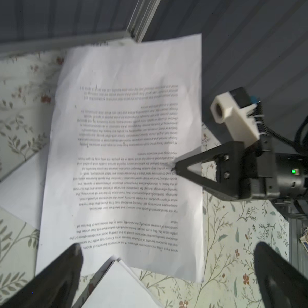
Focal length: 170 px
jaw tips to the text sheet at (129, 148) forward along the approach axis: 160 mm
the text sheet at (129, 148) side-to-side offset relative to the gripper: 52 mm left
